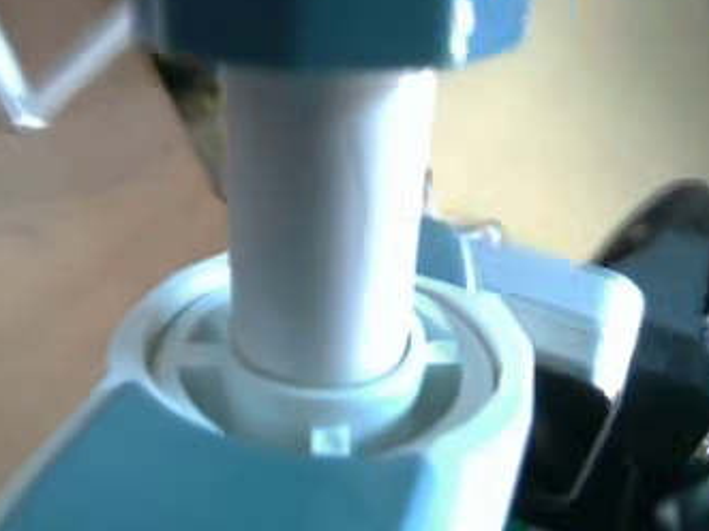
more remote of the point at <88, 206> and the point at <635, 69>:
The point at <635, 69>
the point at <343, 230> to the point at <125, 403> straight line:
0.03 m
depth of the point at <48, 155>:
0.60 m
